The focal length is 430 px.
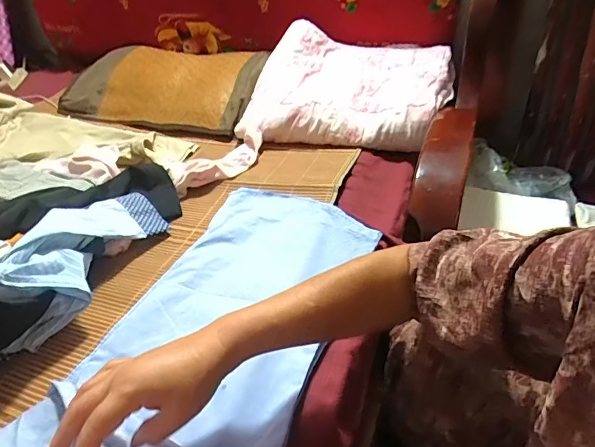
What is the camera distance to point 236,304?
589 mm

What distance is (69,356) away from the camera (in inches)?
21.60

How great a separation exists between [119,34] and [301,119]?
837 mm

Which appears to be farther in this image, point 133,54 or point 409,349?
point 133,54

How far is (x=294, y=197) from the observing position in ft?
2.447

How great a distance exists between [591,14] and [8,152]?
1.329 m

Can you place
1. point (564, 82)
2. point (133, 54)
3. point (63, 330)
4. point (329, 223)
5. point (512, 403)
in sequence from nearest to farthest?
point (512, 403) < point (63, 330) < point (329, 223) < point (564, 82) < point (133, 54)

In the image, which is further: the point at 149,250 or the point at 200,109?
the point at 200,109

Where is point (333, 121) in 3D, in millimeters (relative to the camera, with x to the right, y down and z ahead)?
(74, -213, 889)

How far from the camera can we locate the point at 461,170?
64.8 cm

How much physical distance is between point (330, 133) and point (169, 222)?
0.377 meters

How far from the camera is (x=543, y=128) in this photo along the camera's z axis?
0.960 meters

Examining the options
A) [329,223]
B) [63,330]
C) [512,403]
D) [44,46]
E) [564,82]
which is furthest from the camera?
[44,46]

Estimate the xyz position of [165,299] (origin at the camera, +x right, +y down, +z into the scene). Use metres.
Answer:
(-0.183, 0.106, 0.592)

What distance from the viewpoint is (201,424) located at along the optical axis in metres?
0.439

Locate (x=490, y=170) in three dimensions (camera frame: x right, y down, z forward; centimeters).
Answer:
(39.1, -10.6, 86.4)

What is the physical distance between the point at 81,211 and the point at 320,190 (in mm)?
389

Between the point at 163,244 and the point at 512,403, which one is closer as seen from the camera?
the point at 512,403

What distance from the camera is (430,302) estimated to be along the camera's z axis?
37.7 centimetres

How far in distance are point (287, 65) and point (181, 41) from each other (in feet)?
1.715

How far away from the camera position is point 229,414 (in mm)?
448

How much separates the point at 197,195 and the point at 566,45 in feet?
2.687

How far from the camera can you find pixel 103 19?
53.63 inches
